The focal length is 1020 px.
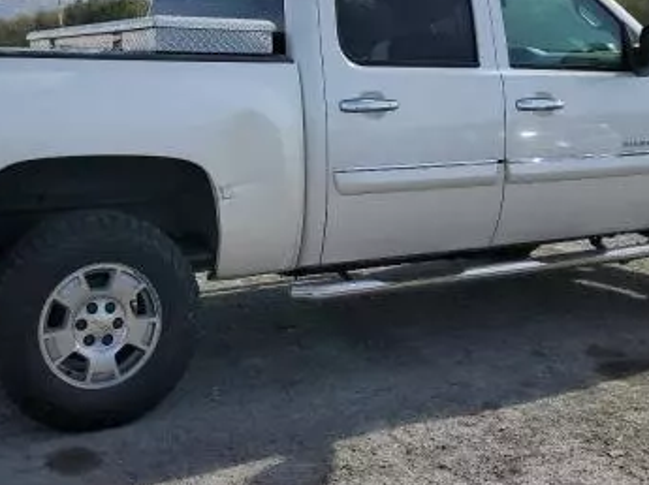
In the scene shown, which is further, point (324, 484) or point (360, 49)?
point (360, 49)

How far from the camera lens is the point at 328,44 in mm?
4499

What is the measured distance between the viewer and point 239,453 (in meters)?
4.00

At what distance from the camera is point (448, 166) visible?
4.84 metres

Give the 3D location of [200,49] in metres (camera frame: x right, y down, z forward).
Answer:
(-0.52, -0.81, 4.26)

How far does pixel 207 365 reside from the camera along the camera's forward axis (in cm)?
508

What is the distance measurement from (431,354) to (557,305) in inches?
53.3

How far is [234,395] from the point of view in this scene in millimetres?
4659

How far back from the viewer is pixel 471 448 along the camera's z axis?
409 centimetres

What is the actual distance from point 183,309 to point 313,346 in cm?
133

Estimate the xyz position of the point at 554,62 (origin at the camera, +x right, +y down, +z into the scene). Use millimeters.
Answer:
(1164, -916, 5284)

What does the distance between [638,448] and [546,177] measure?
156 centimetres

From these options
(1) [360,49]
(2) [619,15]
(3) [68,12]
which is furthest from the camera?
(3) [68,12]

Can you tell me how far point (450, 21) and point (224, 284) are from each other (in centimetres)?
258

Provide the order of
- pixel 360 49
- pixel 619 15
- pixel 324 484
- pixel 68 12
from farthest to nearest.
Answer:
pixel 68 12
pixel 619 15
pixel 360 49
pixel 324 484

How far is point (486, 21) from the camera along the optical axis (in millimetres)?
5071

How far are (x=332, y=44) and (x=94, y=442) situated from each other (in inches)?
78.4

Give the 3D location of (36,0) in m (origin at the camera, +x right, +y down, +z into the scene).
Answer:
(-2.69, -2.27, 9.36)

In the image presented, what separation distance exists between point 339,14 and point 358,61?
0.77ft

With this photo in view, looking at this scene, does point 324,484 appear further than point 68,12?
No

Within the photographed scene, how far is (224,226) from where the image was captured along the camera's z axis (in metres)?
4.30

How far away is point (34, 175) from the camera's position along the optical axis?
13.1ft

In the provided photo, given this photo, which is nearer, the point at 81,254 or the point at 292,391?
the point at 81,254
